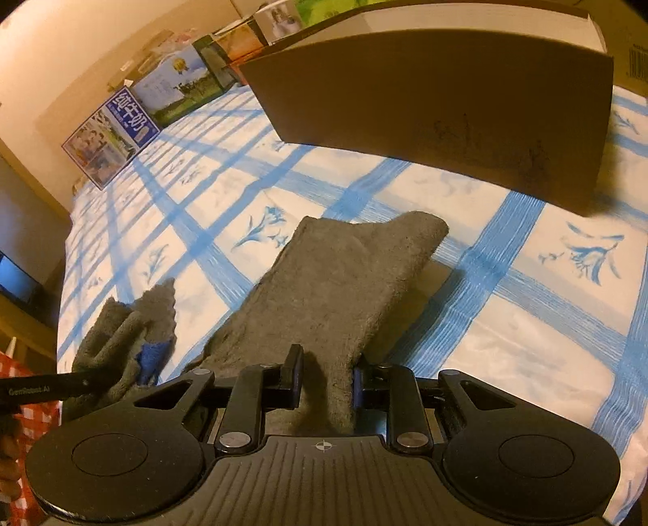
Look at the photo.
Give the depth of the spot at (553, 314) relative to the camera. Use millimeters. It's 130 mm away.
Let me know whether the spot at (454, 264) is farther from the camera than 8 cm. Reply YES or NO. YES
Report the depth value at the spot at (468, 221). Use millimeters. Around 187 mm.
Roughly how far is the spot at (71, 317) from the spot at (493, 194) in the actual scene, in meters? Roughly 0.571 m.
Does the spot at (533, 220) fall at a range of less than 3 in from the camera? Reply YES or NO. NO
